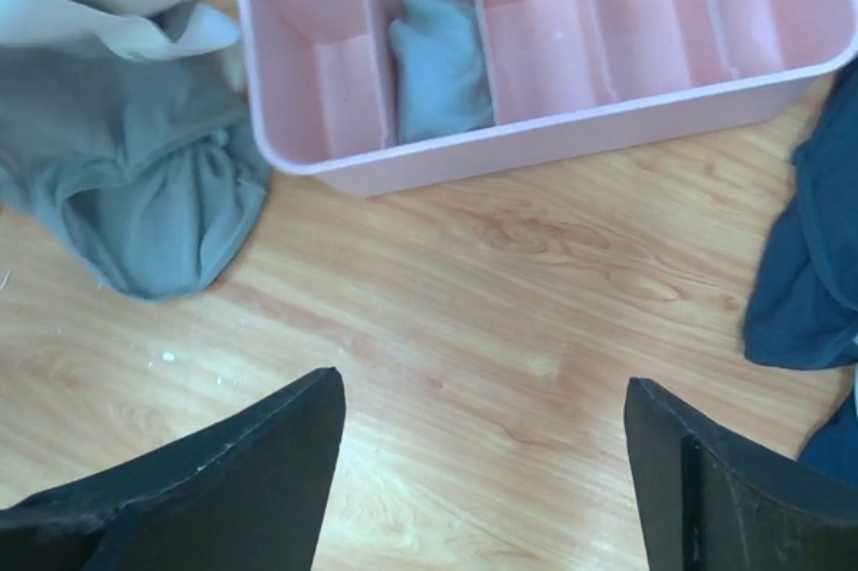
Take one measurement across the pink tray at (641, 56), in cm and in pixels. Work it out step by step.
Actual span ~ 28.3 cm
Opposite edges: (249, 83), (809, 83)
Span in pixels = 809 - 249 = 560 px
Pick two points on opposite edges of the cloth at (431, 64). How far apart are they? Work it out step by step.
Actual span ~ 4.9 cm
Opposite edges: (399, 68), (484, 60)
Span in pixels = sqrt((484 - 399)**2 + (68 - 60)**2) = 85 px
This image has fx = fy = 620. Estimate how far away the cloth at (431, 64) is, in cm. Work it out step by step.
Distance = focal length * actual span / span in pixels = 620 * 4.9 / 85 = 35.7 cm
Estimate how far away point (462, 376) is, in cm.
37.7
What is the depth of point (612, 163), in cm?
38.1
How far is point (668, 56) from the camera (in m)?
0.379
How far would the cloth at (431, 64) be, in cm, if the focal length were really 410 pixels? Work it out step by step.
Distance = focal length * actual span / span in pixels = 410 * 4.9 / 85 = 23.6 cm
